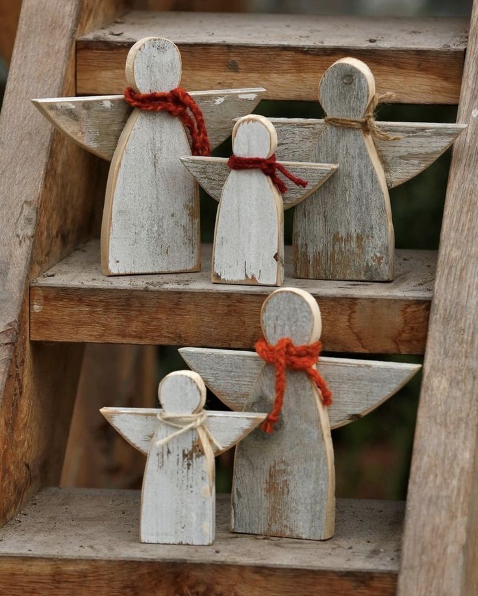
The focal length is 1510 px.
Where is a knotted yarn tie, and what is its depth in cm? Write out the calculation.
Position in the image: (293, 362)
Endpoints: (271, 432), (291, 340)
Apparent size = √((291 − 271)² + (432 − 340)²) = 94 px
Real size ≈ 9.0 cm
Depth = focal length × real size ÷ apparent size = 1510 × 9.0 ÷ 94 = 144.6 cm
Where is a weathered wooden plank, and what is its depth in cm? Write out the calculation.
Position in the image: (208, 302)
Endpoints: (33, 302), (426, 309)
Apparent size = √((426 − 33)² + (309 − 302)²) = 393 px
Real size ≈ 40.6 cm
Depth = focal length × real size ÷ apparent size = 1510 × 40.6 ÷ 393 = 156.0 cm
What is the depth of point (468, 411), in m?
1.449
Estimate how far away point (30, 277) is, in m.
1.582
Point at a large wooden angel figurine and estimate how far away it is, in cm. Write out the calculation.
Position in the image: (292, 416)
Endpoints: (282, 535), (300, 289)
Apparent size = √((300 − 282)² + (535 − 289)²) = 247 px
Real size ≈ 23.9 cm
Depth = focal length × real size ÷ apparent size = 1510 × 23.9 ÷ 247 = 146.1 cm
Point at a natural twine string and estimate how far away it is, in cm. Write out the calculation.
Position in the image: (366, 120)
Endpoints: (327, 123), (400, 136)
Apparent size = √((400 − 327)² + (136 − 123)²) = 74 px
Real size ≈ 7.6 cm
Depth = focal length × real size ÷ apparent size = 1510 × 7.6 ÷ 74 = 155.1 cm
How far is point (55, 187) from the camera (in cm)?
166.2
